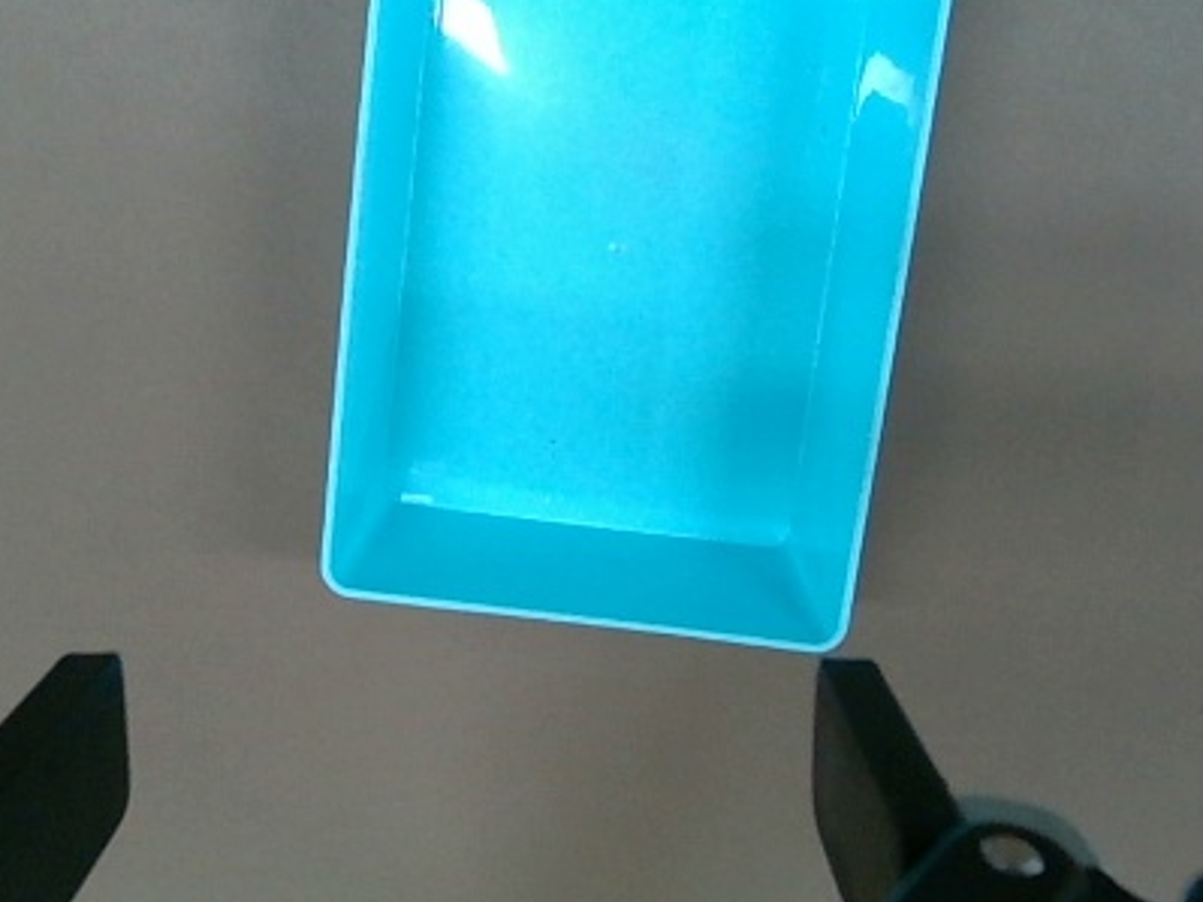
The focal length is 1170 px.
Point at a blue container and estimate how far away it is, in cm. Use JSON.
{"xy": [643, 113], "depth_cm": 59.7}
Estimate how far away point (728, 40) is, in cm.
59.1
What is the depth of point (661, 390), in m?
0.62
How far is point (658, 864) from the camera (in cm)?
66.5
